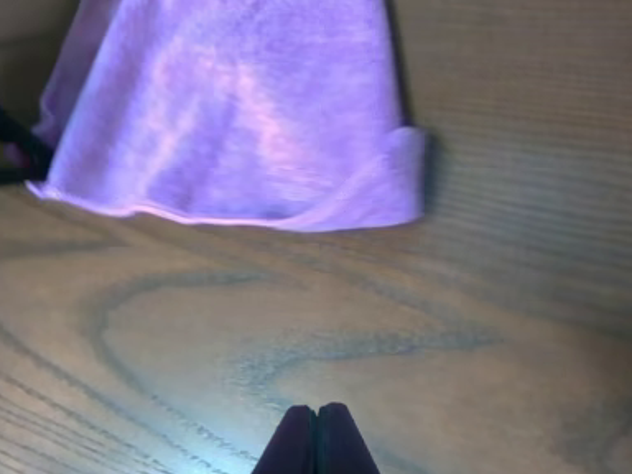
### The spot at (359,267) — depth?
0.248 m

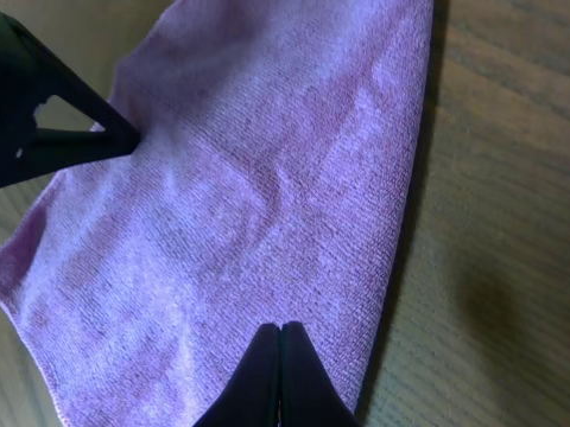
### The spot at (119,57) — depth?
0.255 m

